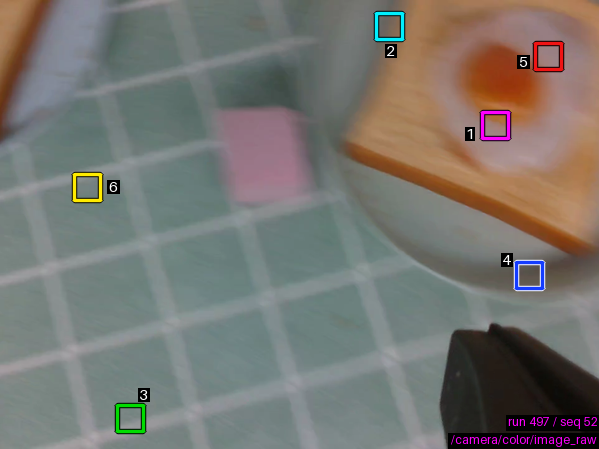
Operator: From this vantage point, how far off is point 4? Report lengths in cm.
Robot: 27.9 cm or so.
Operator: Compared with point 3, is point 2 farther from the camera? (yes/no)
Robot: yes
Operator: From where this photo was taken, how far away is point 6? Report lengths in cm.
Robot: About 27.4 cm.
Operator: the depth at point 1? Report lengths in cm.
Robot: 24.9 cm or so.
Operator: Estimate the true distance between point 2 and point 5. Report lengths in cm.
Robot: I'd say 8.1 cm.
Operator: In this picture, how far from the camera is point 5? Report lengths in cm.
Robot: 25.4 cm from the camera.
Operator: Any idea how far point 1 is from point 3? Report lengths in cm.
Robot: About 20.9 cm, straight-line.
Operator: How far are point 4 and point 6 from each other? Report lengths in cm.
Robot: It comes to 21.9 cm.
